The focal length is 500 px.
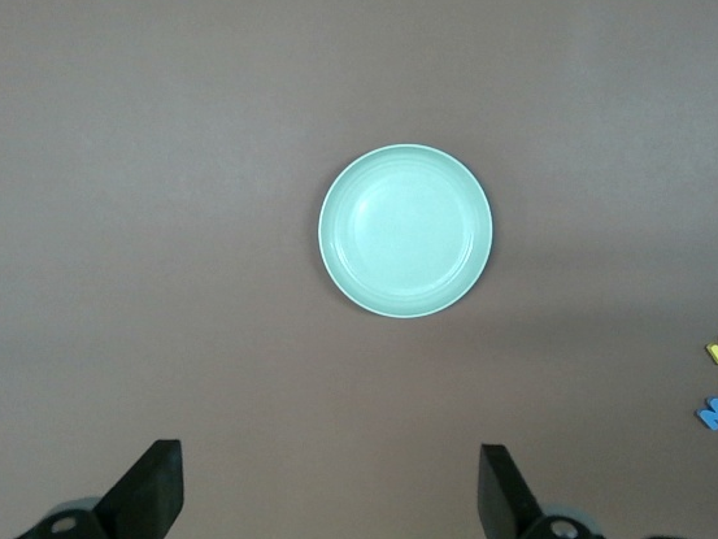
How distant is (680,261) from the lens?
23.57 inches

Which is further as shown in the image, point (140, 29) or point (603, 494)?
point (603, 494)

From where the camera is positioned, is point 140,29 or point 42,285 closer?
point 140,29

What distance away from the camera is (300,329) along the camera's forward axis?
62.4 cm

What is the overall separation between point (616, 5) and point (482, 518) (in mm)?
611

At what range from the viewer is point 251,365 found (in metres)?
0.63

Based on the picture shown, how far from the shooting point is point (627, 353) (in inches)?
24.26

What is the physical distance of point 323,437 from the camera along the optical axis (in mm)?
644

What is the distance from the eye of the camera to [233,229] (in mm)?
610

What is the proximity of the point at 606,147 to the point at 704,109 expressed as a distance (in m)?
0.12

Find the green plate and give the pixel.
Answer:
(404, 231)

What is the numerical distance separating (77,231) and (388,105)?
406 mm

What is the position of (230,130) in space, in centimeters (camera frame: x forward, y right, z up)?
(59.3, -15.1, 16.3)

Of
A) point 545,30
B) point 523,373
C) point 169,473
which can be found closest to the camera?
point 169,473

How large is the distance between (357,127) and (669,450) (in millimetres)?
565

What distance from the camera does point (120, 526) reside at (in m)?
0.11

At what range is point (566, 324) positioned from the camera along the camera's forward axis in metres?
0.61

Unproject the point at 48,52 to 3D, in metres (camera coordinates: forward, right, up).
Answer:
(0.586, -0.360, 0.251)
